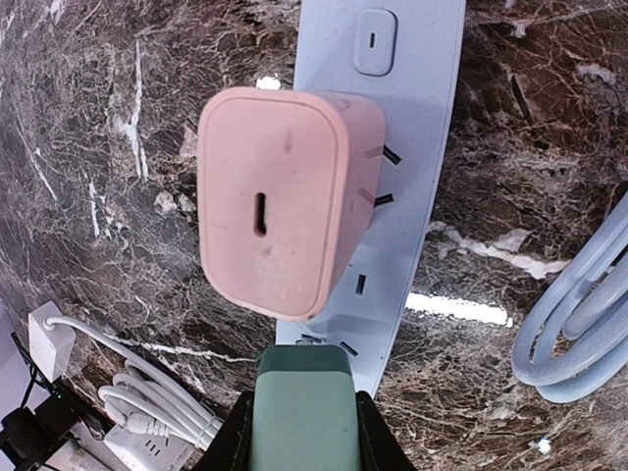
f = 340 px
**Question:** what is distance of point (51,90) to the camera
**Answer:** 16.6 cm

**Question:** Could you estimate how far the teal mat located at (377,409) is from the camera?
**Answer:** not in frame

